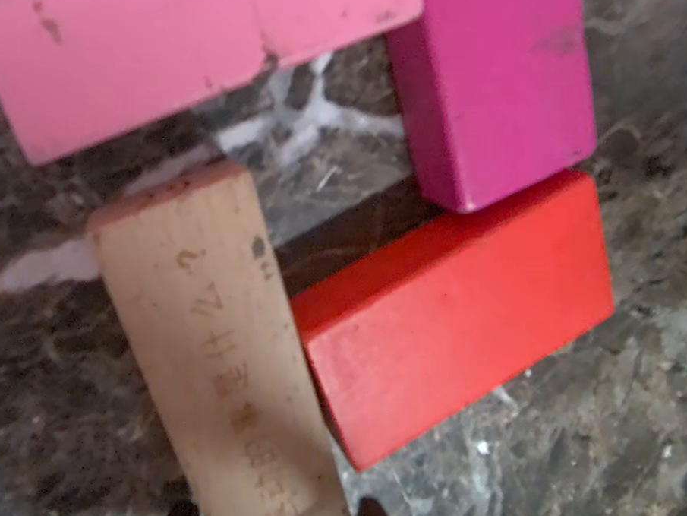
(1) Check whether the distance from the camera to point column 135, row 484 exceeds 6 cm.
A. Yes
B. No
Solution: A
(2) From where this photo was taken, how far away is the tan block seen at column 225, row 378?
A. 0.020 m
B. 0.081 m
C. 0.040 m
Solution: B
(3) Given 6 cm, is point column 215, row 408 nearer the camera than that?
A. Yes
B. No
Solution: B
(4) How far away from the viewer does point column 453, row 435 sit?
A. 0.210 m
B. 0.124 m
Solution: B
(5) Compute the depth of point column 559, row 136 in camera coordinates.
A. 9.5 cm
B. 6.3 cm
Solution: A
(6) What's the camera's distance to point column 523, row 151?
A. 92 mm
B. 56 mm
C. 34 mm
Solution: A
